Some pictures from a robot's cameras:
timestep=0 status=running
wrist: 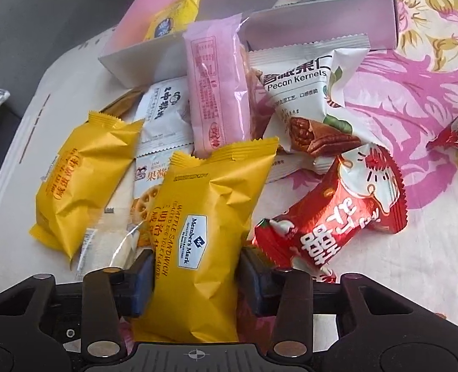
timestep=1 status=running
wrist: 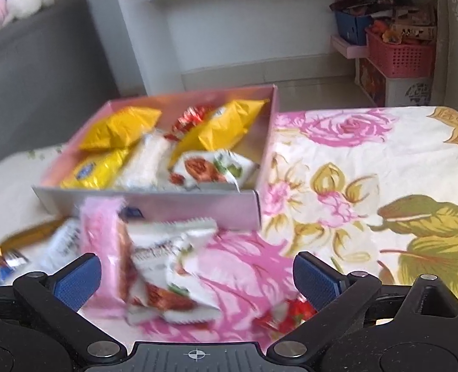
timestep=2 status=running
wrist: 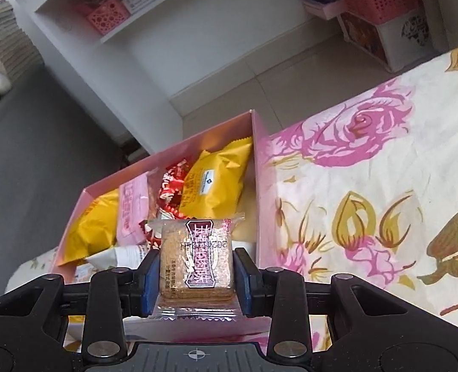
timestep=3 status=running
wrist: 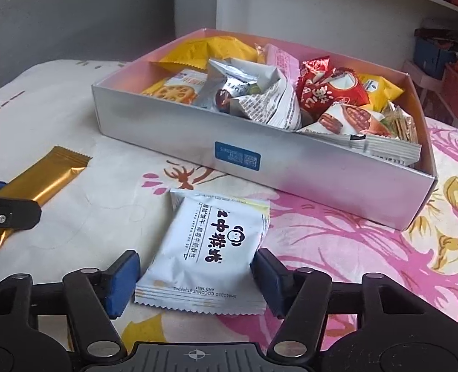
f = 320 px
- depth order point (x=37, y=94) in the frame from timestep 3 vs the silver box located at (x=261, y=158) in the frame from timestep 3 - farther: point (x=37, y=94) in the frame from timestep 3
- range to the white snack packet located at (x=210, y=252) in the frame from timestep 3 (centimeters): 13
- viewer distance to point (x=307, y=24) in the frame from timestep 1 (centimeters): 105
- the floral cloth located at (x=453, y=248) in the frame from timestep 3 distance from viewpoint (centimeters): 18
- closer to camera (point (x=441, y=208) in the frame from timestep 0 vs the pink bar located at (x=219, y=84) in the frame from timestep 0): point (x=441, y=208) in the frame from timestep 0
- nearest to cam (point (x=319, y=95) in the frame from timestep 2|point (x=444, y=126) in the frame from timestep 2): point (x=444, y=126) in the frame from timestep 2
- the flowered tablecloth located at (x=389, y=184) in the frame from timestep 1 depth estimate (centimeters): 28
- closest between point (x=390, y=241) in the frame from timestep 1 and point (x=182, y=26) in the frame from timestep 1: point (x=390, y=241) in the frame from timestep 1
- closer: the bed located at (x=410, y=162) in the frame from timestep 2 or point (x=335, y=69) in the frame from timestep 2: bed located at (x=410, y=162) in the frame from timestep 2
